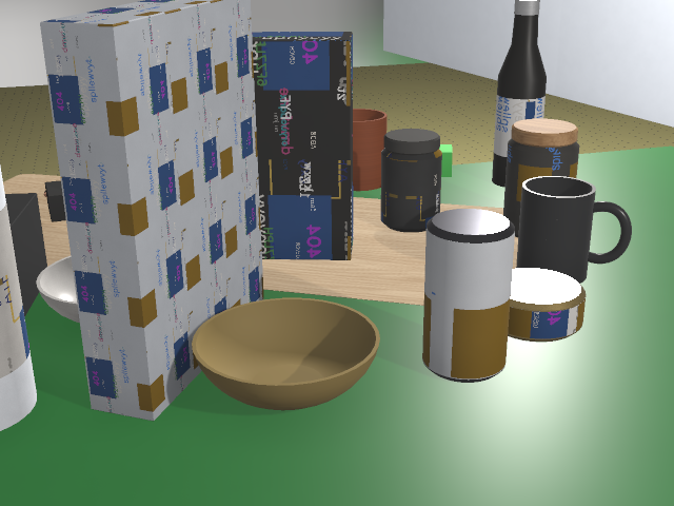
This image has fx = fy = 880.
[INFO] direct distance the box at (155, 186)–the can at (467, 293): 0.237 meters.
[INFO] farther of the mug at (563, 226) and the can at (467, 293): The mug.
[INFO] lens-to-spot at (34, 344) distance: 0.745 meters.
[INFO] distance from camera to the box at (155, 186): 0.597 meters.
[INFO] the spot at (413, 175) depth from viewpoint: 0.951 meters.
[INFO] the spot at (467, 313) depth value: 0.653 meters.
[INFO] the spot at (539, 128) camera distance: 0.928 meters.
